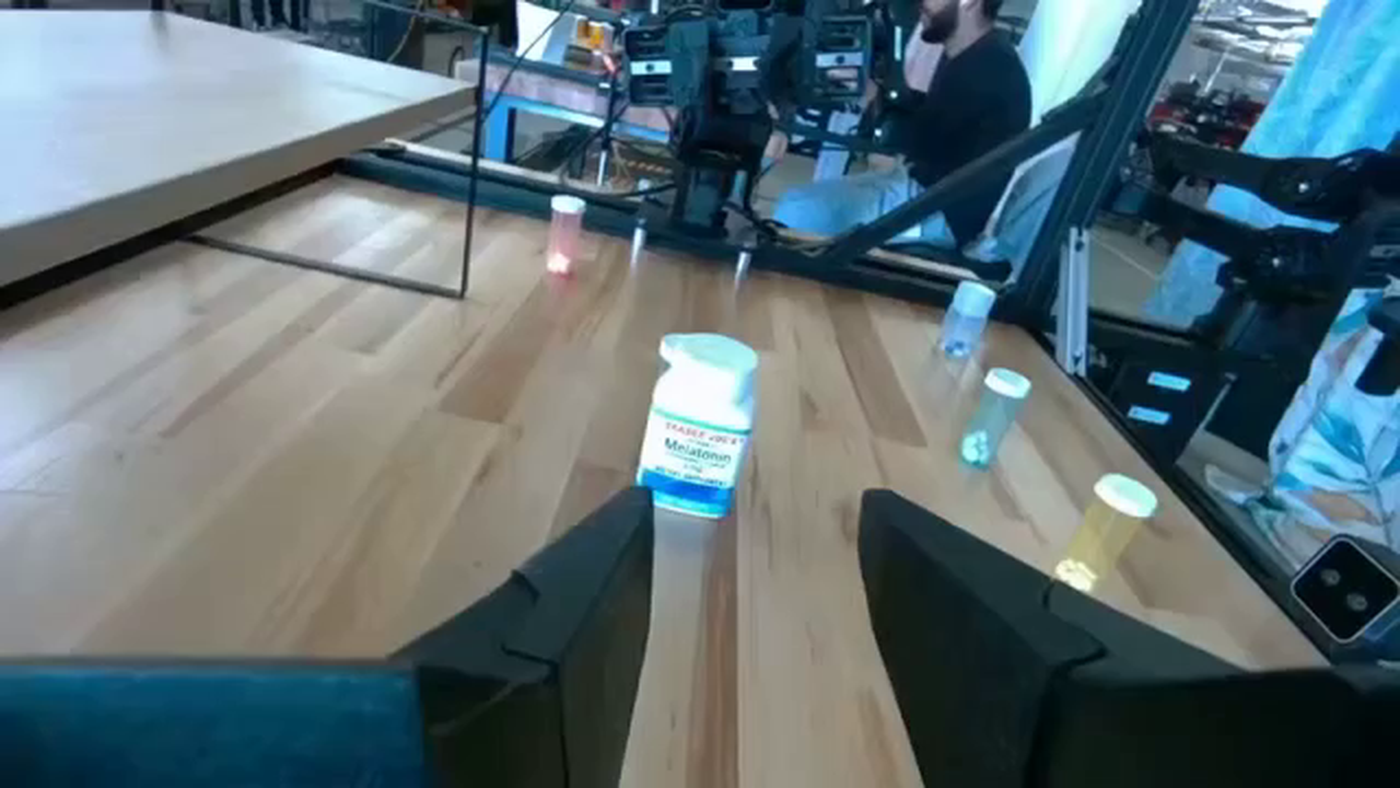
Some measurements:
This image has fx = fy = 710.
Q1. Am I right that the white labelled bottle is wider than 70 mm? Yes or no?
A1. No

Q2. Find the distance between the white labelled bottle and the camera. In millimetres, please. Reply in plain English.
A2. The white labelled bottle sits about 331 mm away.

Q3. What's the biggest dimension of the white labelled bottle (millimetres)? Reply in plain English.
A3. Estimated 88 mm.

